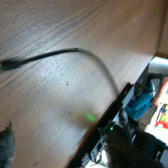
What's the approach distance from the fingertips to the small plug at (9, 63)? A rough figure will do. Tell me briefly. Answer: 4 inches or so.
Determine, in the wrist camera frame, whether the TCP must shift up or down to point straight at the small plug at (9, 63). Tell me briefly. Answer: In the picture, up.
